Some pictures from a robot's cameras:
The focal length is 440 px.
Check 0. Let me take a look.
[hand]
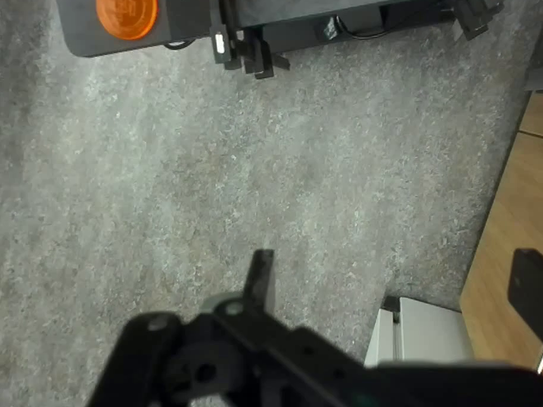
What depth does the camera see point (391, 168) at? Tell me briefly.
1.18 metres.

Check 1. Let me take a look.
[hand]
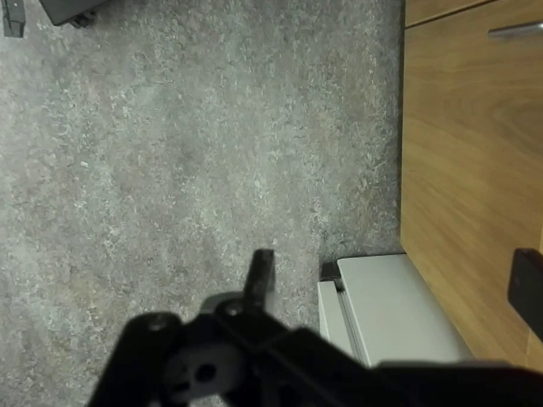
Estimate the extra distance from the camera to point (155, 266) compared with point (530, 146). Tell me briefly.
Point (155, 266) sits 0.72 metres further back.

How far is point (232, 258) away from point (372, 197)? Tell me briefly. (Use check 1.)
Straight line: 0.38 metres.

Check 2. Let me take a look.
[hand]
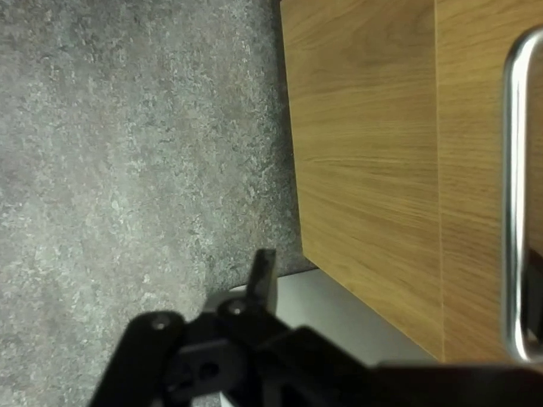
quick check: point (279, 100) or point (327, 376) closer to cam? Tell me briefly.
The closer one is point (327, 376).

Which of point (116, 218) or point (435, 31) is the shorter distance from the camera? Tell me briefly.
I'd say point (435, 31).

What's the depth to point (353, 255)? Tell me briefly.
Depth: 0.59 metres.

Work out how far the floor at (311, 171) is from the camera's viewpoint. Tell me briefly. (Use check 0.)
Estimated at 1.25 metres.

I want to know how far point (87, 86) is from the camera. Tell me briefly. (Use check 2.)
Somewhere near 0.77 metres.

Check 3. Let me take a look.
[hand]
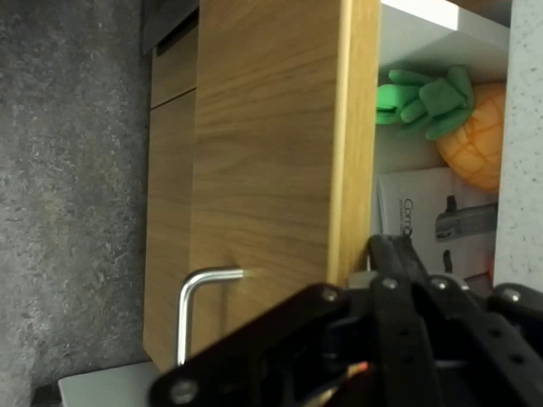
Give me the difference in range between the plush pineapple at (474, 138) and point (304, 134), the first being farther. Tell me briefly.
It's 0.16 metres deeper.

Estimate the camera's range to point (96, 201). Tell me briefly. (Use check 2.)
Looks like 0.81 metres.

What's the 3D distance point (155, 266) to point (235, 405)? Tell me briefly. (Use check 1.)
It comes to 1.04 metres.

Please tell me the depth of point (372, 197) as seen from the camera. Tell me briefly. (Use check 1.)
The camera is 1.02 metres from point (372, 197).

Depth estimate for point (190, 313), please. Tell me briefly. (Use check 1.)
1.15 metres or so.

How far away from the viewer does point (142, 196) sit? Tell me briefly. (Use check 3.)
That's 0.92 metres.

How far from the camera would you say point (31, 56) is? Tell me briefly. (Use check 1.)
Point (31, 56) sits about 0.98 metres away.

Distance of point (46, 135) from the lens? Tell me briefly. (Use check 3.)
It's about 0.84 metres away.

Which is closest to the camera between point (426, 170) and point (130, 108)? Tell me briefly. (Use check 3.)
Point (426, 170) is in front.

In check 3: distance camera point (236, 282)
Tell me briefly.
I'd estimate 0.22 metres.

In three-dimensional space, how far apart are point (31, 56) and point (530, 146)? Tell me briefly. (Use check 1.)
Just about 0.98 metres.

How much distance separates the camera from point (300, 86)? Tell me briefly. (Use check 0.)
Maybe 1.21 metres.

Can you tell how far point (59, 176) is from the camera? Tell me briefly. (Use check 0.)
Depth: 1.51 metres.

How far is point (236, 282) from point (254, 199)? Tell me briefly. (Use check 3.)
About 0.05 metres, straight-line.

